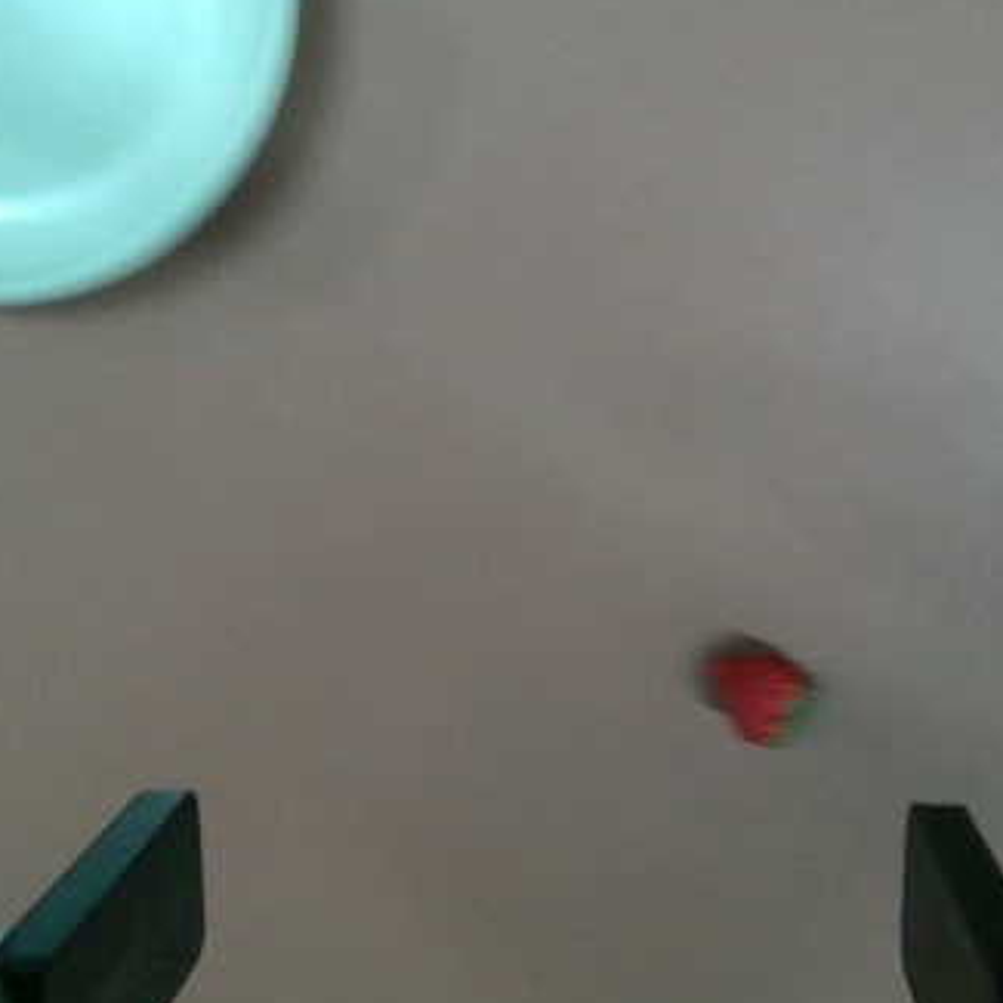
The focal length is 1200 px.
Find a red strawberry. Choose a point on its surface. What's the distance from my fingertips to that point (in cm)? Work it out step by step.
Where the fingertips would meet: at (555, 869), depth ≈ 16.4 cm
Red strawberry: at (766, 695), depth ≈ 40.2 cm
Forward = object depth − fingertip depth = 40.2 − 16.4 = 23.8 cm
Right of the fingertips ≈ 5.6 cm
Down from the fingertips ≈ 3.1 cm
Total distance = √(forward² + right² + down²) = √(23.8² + 5.6² + 3.1²) = 24.6 cm
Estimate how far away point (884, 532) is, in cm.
42.1
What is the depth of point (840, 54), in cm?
38.1
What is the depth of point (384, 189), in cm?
38.2
